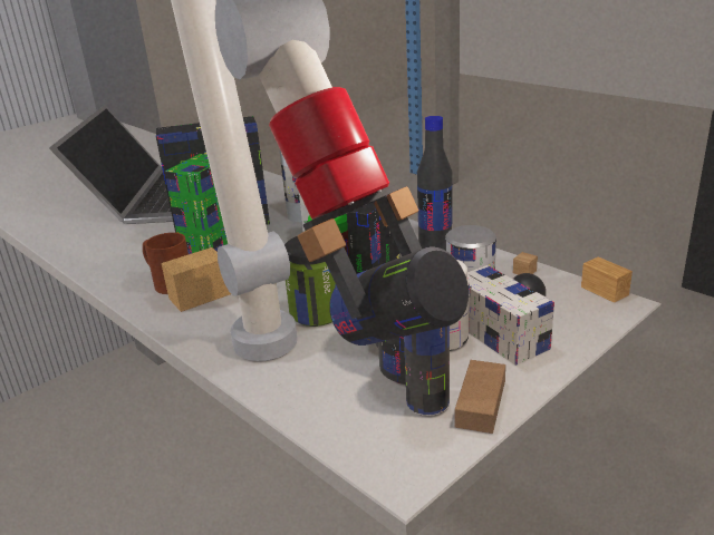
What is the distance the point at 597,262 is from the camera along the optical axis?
1.054 m

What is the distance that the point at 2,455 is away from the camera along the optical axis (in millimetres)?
2153

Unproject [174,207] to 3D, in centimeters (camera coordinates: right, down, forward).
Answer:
(-32.4, -10.6, 122.5)

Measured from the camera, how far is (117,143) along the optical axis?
156.5 cm

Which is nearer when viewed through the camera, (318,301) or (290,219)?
(318,301)

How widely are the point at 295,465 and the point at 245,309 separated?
3.992 feet

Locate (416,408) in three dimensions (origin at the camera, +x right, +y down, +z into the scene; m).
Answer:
(0.072, 0.169, 0.826)

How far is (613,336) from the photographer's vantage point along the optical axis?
95.4 centimetres

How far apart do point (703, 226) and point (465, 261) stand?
79.18 inches

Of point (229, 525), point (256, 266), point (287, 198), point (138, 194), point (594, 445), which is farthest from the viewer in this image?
point (594, 445)

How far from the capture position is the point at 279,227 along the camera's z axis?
1351 millimetres

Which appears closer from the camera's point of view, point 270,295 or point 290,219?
point 270,295

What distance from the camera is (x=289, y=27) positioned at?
1.852ft

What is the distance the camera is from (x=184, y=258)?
3.624ft

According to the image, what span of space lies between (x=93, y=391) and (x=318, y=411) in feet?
5.951

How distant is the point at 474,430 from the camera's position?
801 millimetres

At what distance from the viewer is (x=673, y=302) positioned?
269.3cm

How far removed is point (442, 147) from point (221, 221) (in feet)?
1.375

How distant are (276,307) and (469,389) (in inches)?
11.40

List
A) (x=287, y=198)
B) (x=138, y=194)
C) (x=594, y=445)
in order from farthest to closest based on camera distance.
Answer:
(x=594, y=445) > (x=138, y=194) > (x=287, y=198)

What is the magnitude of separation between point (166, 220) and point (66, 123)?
99.7cm

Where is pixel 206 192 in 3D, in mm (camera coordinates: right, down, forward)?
(-262, -132, 1204)
